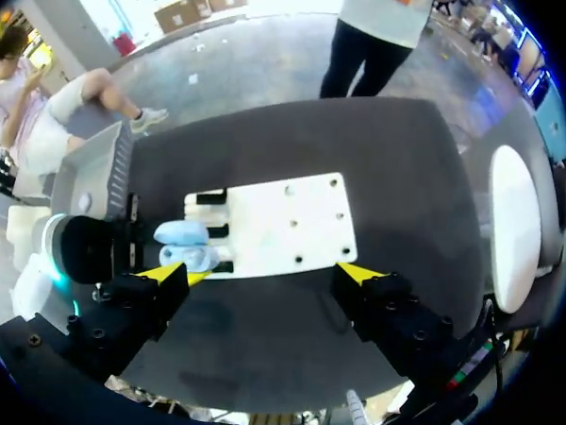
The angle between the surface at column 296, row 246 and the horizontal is 1 degree.
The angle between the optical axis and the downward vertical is 12 degrees.
